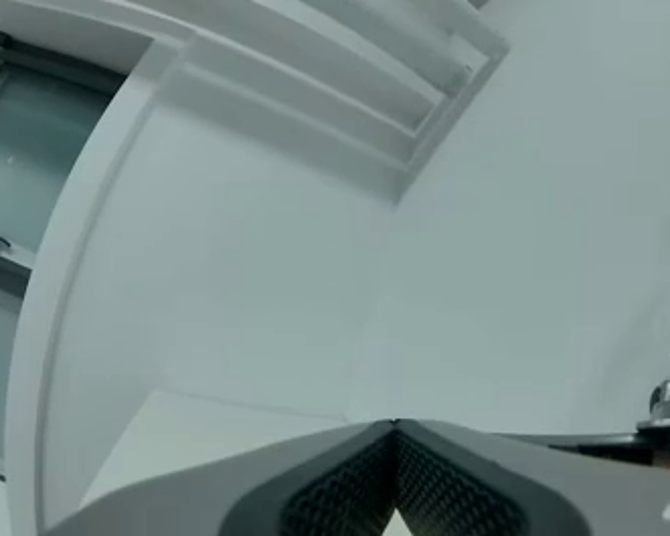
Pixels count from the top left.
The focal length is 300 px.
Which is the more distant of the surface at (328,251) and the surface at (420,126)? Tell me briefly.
The surface at (420,126), I'd say.
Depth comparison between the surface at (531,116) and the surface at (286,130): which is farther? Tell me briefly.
The surface at (286,130), it's more distant.
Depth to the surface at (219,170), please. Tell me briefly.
Roughly 97.3 cm.
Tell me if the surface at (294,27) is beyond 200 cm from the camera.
Nope
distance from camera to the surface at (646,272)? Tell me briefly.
Close to 30.1 cm.
